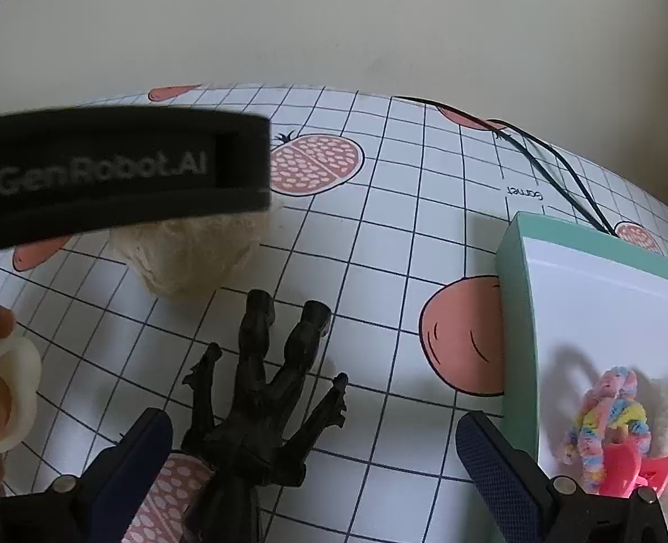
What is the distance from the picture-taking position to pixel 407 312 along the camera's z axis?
0.502 feet

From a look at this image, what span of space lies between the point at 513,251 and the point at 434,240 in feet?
0.15

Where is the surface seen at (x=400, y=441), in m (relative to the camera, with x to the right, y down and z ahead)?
(0.027, 0.065, 0.120)

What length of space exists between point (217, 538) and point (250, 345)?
70mm

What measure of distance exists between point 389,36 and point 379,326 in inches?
11.46

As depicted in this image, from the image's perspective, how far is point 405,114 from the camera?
253 millimetres

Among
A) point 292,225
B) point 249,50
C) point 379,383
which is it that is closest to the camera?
point 379,383

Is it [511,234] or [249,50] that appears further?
[249,50]

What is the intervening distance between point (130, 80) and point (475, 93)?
43.0cm

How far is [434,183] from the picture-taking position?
0.20m

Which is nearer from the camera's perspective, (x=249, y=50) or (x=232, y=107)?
(x=232, y=107)

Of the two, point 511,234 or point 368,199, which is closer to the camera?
point 511,234

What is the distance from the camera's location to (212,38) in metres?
0.31

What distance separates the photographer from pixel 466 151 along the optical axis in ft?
0.75

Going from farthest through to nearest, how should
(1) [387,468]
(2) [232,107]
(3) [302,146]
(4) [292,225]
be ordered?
(2) [232,107] → (3) [302,146] → (4) [292,225] → (1) [387,468]

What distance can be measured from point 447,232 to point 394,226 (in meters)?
0.03

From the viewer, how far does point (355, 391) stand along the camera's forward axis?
5.19 inches

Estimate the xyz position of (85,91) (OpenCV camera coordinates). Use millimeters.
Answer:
(-374, -296, 376)

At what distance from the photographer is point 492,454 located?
0.08 m

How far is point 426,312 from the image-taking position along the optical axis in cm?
15.3

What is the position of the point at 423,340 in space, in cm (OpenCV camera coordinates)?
(4.0, 2.9, 14.5)

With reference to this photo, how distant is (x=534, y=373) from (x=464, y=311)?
0.174 ft

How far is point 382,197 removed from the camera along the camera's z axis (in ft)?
0.64
